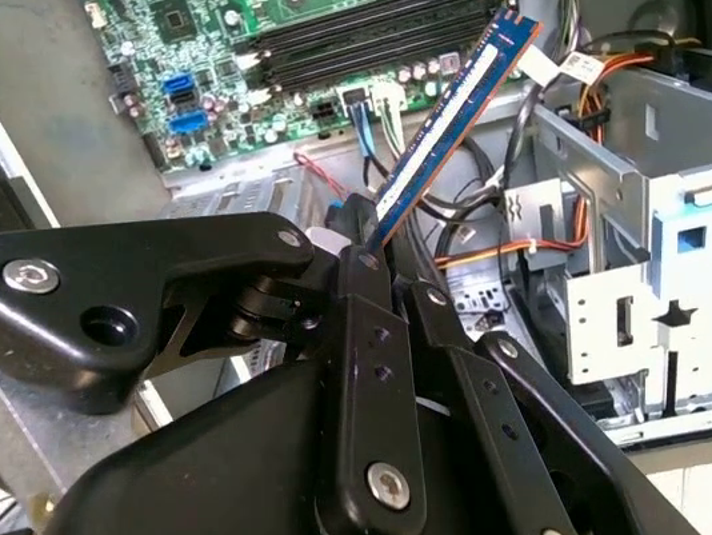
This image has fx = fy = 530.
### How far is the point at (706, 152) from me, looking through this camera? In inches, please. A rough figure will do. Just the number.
10

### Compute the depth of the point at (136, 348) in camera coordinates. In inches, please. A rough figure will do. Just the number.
3

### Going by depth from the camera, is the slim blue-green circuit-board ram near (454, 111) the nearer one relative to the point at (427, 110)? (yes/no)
yes

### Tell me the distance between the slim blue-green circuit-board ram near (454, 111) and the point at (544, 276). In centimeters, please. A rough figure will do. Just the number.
25

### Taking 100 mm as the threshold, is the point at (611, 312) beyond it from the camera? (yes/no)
yes

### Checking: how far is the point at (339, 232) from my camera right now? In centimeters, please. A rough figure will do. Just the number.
14

